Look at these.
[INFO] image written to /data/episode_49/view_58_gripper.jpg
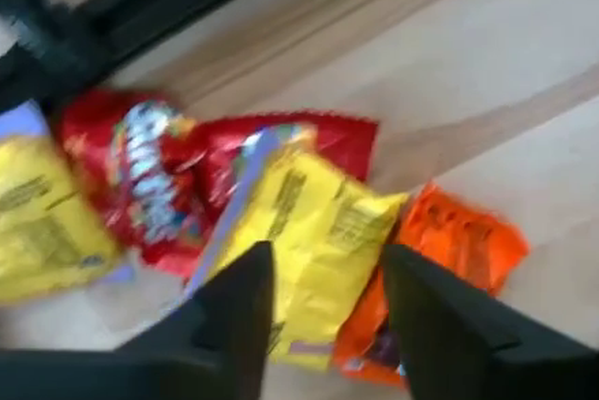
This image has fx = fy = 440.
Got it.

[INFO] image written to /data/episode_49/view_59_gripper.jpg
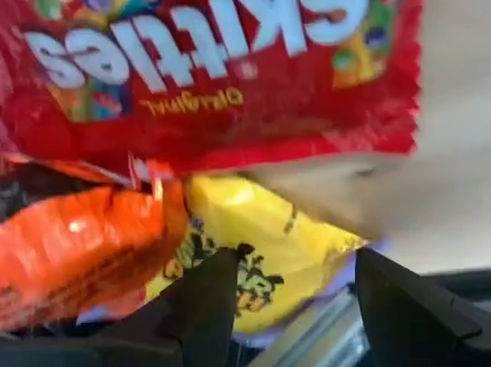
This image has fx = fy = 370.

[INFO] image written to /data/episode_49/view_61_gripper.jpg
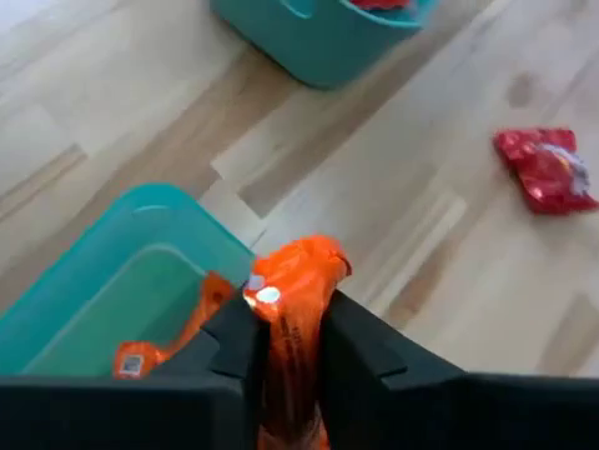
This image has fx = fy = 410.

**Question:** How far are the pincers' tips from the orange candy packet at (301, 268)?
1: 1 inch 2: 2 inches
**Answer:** 1

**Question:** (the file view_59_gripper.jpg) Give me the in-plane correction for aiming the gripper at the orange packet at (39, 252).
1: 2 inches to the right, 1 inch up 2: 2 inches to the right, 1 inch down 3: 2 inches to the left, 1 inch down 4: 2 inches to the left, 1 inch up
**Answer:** 4

